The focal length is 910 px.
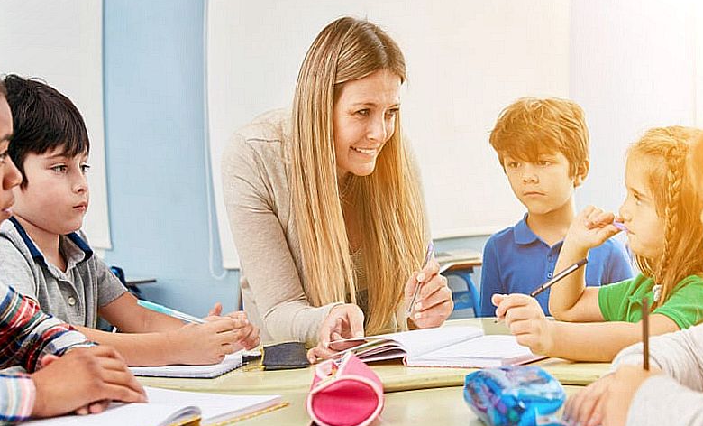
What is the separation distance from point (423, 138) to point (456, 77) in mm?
114

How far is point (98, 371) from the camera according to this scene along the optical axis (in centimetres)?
120

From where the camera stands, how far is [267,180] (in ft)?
5.10

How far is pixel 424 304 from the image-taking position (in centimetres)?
153

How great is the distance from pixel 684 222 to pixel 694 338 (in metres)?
0.22

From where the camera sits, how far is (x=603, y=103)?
1453 mm

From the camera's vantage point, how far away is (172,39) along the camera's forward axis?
5.08 ft

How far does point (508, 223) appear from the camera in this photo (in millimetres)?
1502

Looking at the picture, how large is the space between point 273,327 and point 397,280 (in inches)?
8.9

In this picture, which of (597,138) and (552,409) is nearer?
(552,409)

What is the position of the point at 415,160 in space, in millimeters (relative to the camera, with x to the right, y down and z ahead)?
(107, -88, 1517)

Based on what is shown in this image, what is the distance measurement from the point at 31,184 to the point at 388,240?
586 mm

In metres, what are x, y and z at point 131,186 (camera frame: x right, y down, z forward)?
(-0.37, -0.05, 1.56)

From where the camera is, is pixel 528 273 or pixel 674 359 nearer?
pixel 674 359

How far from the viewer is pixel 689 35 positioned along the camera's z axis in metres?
1.41

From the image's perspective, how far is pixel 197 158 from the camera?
61.1 inches

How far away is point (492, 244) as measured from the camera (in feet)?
4.94

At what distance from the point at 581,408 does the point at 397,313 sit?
0.50m

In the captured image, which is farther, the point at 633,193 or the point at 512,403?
the point at 633,193

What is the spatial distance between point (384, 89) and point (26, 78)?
0.59 m

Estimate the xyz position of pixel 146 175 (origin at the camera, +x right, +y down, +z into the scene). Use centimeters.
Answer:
(-35, -6, 156)
